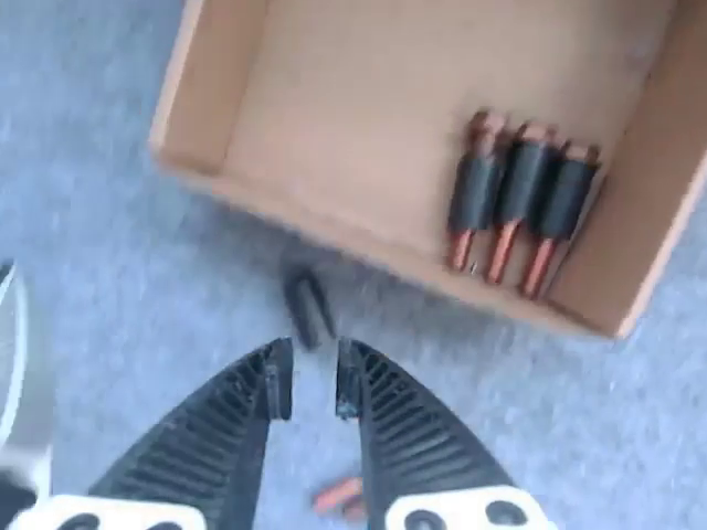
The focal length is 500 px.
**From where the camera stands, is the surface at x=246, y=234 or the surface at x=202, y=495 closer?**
The surface at x=202, y=495.

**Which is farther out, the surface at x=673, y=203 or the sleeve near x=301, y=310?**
The sleeve near x=301, y=310.

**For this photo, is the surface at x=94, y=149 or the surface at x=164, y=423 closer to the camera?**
The surface at x=164, y=423.

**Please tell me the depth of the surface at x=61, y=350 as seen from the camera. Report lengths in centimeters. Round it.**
28cm.

